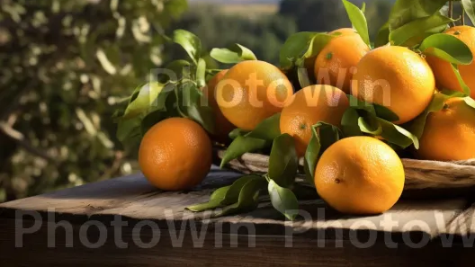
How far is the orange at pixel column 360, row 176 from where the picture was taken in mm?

873

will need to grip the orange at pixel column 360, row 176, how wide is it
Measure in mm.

74

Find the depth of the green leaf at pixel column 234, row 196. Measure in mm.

933

